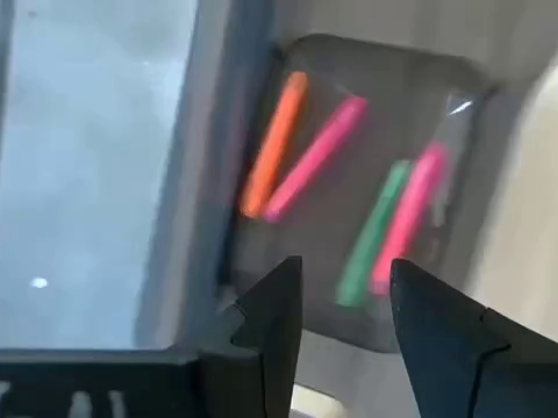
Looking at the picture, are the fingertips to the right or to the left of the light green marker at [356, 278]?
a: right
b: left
b

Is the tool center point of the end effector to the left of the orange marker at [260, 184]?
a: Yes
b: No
b

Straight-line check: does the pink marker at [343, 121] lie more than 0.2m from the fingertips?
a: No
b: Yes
a

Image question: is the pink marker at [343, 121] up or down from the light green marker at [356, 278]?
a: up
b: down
a

